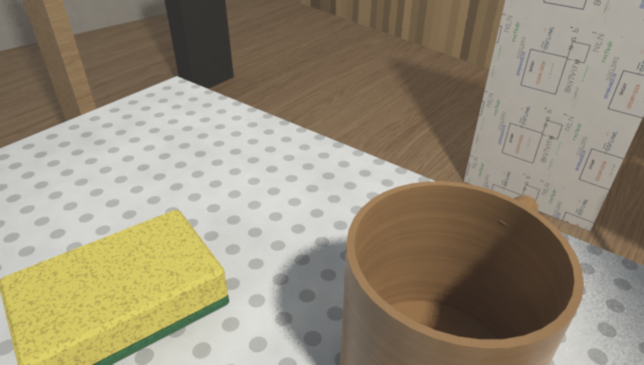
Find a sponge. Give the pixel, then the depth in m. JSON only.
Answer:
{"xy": [113, 294], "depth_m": 0.227}

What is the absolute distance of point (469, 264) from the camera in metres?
0.229

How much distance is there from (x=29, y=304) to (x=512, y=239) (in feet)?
0.726

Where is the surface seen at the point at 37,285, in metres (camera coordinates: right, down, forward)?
(-0.138, 0.050, 0.231)

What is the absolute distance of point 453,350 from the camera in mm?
146

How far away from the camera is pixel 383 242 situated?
0.716 ft

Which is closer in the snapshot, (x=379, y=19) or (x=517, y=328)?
(x=517, y=328)

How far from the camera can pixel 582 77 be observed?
136.5cm

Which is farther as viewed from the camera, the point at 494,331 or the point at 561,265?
the point at 494,331

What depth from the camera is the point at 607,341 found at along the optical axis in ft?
0.786

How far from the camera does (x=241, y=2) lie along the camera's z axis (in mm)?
3602

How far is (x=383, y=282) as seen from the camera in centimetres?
23.7

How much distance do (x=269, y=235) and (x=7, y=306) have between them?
140 millimetres

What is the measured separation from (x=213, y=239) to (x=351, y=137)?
5.832 feet

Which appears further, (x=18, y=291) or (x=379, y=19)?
(x=379, y=19)

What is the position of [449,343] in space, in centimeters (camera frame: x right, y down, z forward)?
(3.9, 4.9, 14.5)

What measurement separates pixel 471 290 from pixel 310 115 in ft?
6.574

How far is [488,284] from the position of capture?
0.227m
